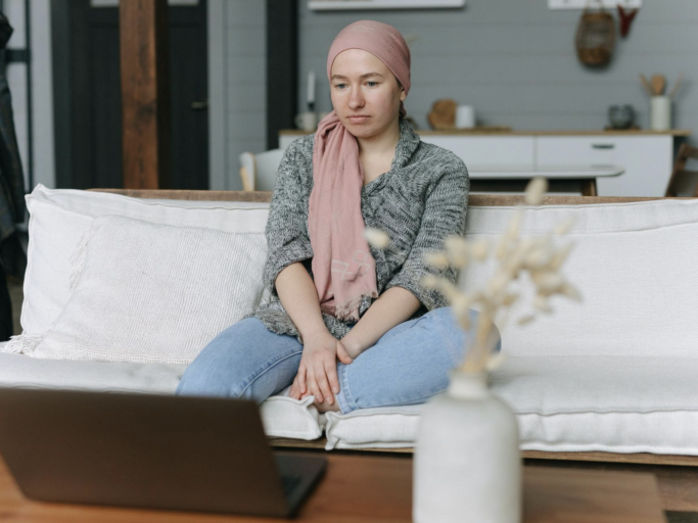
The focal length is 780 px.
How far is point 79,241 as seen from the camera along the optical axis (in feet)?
6.76

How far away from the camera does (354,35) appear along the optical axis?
1781 millimetres

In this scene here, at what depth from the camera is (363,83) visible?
5.90 feet

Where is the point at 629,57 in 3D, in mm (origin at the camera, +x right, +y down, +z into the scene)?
(1883, -1371, 5196)

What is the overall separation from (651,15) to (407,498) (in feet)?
16.4

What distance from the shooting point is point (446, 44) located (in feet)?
17.6

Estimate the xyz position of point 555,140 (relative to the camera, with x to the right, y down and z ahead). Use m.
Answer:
(1.32, -0.77, 4.94)

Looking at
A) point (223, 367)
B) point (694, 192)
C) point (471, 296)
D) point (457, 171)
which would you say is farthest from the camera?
point (694, 192)

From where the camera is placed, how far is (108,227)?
199 cm

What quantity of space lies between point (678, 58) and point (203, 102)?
3325 millimetres

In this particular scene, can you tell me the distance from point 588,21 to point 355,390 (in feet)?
14.0

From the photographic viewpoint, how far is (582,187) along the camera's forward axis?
3.26m

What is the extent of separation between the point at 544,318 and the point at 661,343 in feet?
0.92

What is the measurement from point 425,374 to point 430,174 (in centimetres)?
55

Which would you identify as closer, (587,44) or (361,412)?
(361,412)

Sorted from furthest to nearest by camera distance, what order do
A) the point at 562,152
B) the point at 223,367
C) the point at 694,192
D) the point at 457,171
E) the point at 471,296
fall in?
the point at 562,152 → the point at 694,192 → the point at 457,171 → the point at 223,367 → the point at 471,296

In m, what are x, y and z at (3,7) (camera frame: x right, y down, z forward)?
(-2.31, -1.70, 5.21)

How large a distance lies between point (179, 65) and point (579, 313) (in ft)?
14.7

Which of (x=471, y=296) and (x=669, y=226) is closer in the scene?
(x=471, y=296)

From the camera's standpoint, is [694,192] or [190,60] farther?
[190,60]

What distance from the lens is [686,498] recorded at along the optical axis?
1.46 metres

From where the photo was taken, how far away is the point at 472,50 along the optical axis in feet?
17.5

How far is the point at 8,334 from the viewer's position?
9.37 feet
